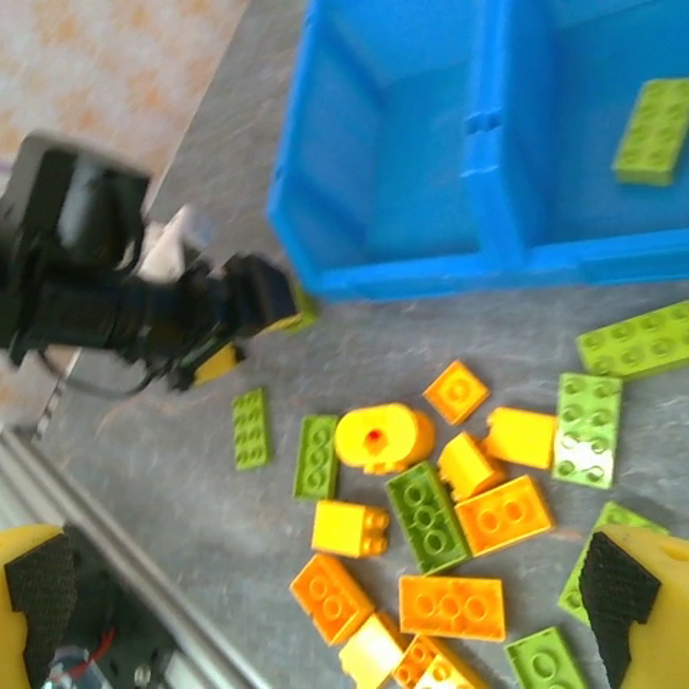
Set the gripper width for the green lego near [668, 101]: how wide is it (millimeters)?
about 34 millimeters
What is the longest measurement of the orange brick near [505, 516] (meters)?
about 0.050 meters
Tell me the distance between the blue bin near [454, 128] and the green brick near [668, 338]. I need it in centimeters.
about 24.1 centimeters
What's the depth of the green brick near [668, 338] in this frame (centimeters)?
about 31.3 centimeters
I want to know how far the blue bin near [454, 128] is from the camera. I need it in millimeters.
about 458 millimeters
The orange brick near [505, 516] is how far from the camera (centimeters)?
about 33.0 centimeters
